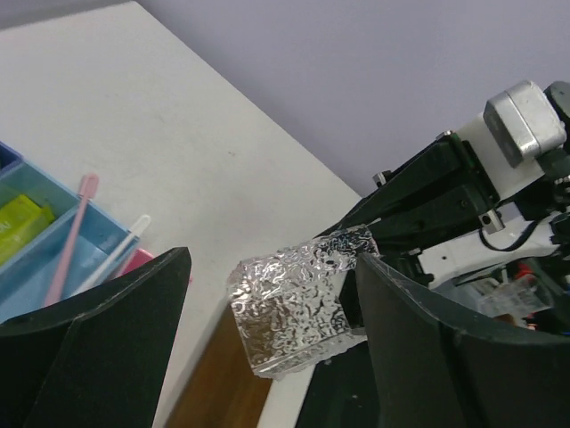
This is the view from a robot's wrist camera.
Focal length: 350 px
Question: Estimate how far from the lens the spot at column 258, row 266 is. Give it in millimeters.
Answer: It's 233 mm away.

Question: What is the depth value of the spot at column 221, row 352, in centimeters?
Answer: 44.4 cm, roughly.

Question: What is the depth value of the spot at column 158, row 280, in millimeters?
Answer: About 114 mm.

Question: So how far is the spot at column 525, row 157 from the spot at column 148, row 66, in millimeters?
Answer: 675 mm

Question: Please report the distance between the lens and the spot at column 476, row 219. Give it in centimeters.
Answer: Around 24.6 cm.

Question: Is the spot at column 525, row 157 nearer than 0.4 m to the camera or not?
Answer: yep

